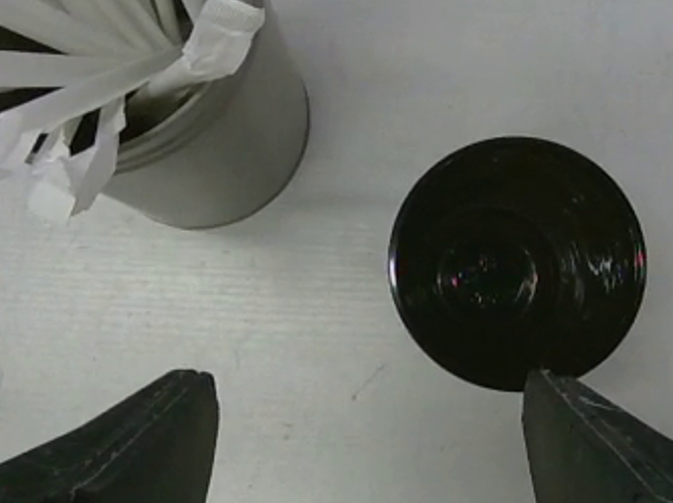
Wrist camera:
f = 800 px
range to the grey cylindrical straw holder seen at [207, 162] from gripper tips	6 in
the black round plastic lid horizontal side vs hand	right
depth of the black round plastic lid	14 in
